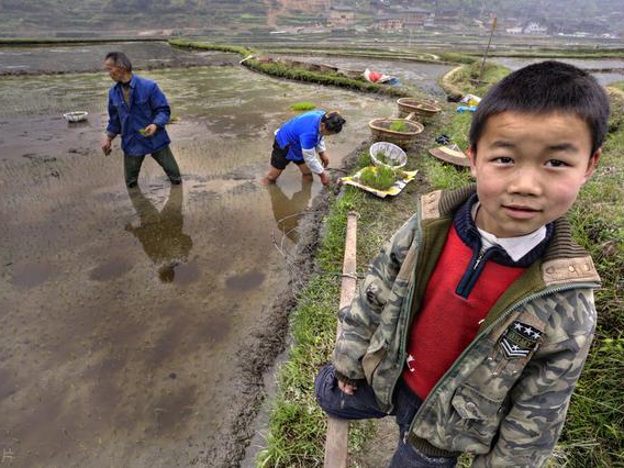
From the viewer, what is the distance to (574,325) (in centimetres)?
109

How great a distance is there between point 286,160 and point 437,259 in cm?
445

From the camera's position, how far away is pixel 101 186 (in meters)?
5.24

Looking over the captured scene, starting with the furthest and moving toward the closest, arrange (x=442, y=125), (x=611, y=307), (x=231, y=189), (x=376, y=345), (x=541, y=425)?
(x=442, y=125) → (x=231, y=189) → (x=611, y=307) → (x=376, y=345) → (x=541, y=425)

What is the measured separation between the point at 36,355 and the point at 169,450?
57.2 inches

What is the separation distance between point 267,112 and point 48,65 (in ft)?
41.4

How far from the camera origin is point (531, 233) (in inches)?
46.2

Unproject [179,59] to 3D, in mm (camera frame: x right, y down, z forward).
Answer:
(-7249, -9518, 18373)

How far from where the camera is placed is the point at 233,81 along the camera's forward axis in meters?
13.4

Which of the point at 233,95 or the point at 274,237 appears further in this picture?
the point at 233,95

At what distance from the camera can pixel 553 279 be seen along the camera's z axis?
1.09 meters

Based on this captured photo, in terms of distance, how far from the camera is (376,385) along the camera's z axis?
5.15ft

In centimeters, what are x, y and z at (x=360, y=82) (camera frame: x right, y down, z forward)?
(187, -581, 1312)

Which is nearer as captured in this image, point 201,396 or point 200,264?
point 201,396

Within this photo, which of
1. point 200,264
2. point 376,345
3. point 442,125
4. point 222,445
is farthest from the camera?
point 442,125

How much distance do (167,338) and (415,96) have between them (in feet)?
40.2

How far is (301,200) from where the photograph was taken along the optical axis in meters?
5.38

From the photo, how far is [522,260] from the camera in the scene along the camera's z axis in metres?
1.21

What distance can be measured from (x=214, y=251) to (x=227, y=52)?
23055 mm

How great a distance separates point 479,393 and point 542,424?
0.69 ft

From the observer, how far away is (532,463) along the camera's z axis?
1.28 metres

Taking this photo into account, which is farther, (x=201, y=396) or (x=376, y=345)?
(x=201, y=396)

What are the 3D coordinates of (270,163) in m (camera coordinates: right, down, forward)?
(-0.73, -1.25, 5.95)
